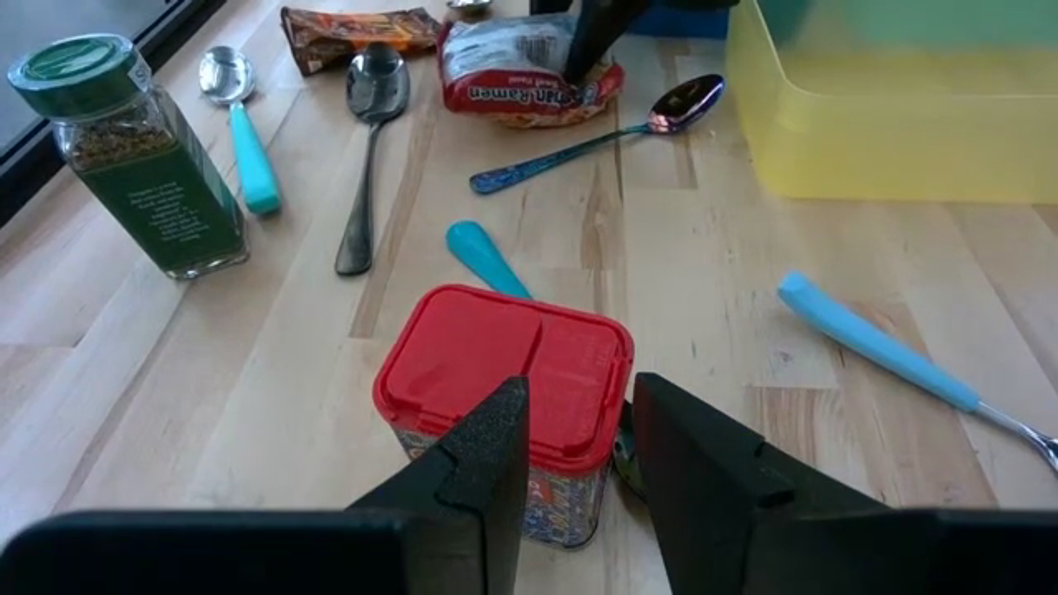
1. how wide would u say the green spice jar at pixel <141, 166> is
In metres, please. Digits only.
0.050
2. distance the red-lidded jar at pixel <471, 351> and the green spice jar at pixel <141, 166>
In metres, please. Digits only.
0.187
